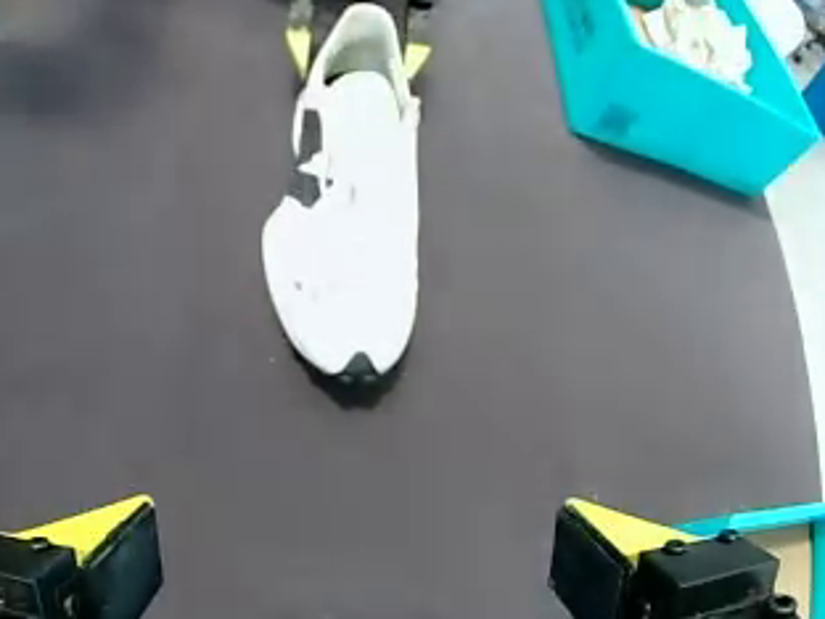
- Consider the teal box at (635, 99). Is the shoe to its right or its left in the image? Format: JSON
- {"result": "left"}
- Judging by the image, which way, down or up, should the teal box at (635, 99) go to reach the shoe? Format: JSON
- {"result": "down"}
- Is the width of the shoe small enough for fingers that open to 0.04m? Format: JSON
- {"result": false}
